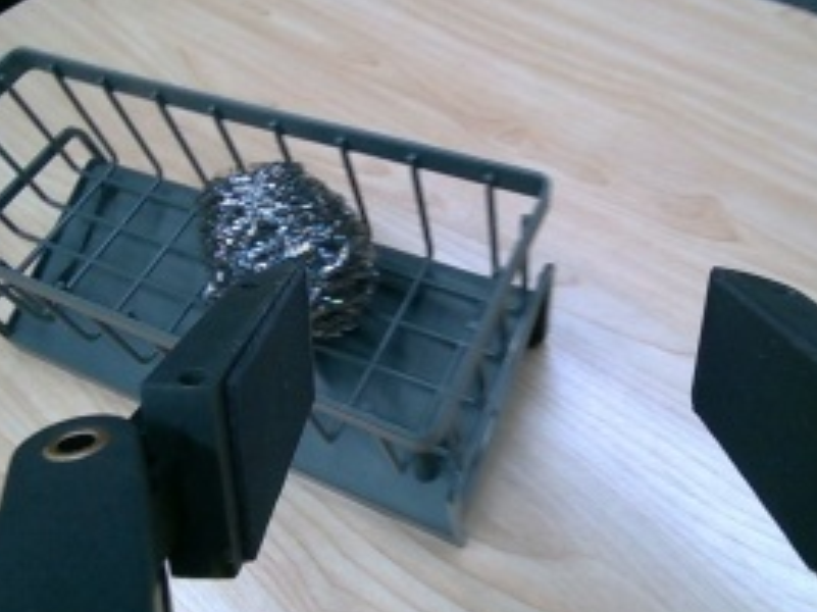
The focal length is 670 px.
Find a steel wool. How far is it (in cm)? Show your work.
Position in the image: (286, 237)
Edges: (203, 250), (374, 250)
Apparent size = 374 - 203 = 171 px
Physical size ≈ 5.3 cm
Depth = focal length · physical size / apparent size = 670 · 5.3 / 171 = 20.8 cm
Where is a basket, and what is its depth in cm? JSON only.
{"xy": [218, 114], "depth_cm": 24.1}
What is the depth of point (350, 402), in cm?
23.5
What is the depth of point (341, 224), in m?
0.210
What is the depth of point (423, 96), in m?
0.378
